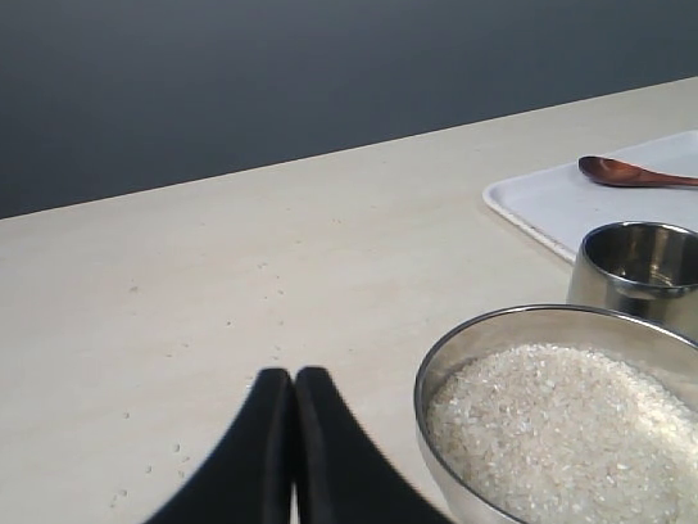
> If the end effector travels 6.2 inches straight along where it's pointed, does it stop short of the cup @ 639,266? Yes or no?
yes
> what depth is the bowl @ 454,353 at
~12.2 inches
> Does the bowl @ 454,353 appear on the left or right relative to the tool tip?
right
> How should I move, left or right, to get my gripper in line with the cup @ 639,266?
right
